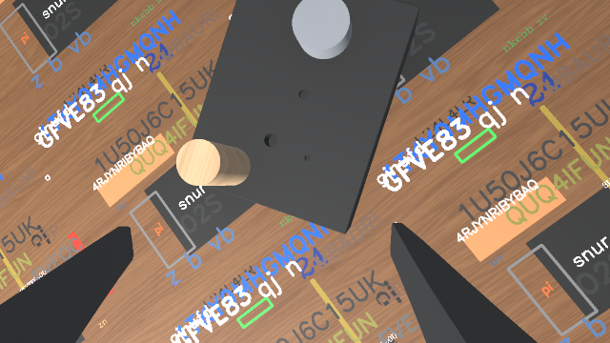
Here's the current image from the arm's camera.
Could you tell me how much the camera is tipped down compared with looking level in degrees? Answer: 80
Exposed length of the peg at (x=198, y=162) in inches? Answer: 2.3
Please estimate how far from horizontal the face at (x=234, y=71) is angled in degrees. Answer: 0
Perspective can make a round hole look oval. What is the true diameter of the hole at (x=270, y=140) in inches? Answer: 0.4
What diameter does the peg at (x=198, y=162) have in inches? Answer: 1.1
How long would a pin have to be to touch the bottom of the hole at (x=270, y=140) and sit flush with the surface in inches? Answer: 0.5
